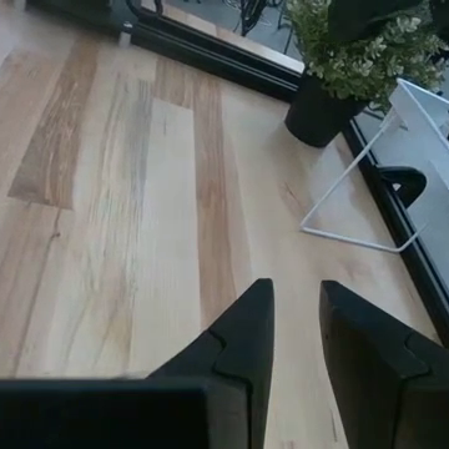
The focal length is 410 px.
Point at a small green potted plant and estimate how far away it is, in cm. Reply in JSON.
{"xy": [353, 69], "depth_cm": 37.6}
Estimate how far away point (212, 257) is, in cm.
29.7
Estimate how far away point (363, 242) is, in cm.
39.7
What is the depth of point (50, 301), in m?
0.22
